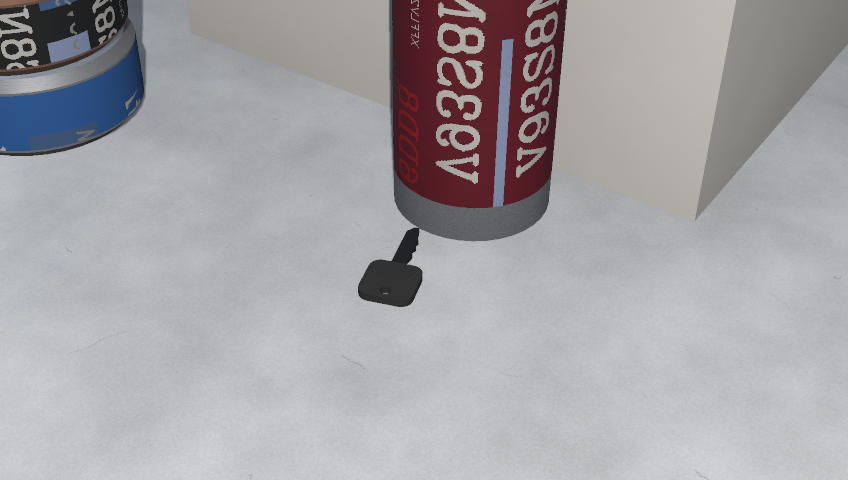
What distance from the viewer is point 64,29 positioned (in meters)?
0.440

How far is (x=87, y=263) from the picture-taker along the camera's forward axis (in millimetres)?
409

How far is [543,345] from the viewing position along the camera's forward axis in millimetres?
377

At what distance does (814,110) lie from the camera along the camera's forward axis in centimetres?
49.8

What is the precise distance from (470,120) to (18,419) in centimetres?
17.3

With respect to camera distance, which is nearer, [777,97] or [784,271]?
[784,271]

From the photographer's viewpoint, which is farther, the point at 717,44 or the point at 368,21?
the point at 368,21

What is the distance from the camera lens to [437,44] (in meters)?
0.377

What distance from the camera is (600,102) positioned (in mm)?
431

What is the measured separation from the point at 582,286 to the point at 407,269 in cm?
6.1

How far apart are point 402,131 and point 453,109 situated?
2.9 cm

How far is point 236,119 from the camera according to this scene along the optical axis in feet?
1.601

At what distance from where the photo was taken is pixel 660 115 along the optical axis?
418 mm

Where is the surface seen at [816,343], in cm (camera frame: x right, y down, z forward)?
(12.9, 3.4, 37.9)

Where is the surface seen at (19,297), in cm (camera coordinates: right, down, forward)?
(-13.9, 2.0, 39.4)

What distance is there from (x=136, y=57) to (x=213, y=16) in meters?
0.063

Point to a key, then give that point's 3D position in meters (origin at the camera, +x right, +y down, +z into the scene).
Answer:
(393, 276), at (-0.011, 0.013, 0.400)

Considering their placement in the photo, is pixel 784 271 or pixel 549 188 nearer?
pixel 784 271
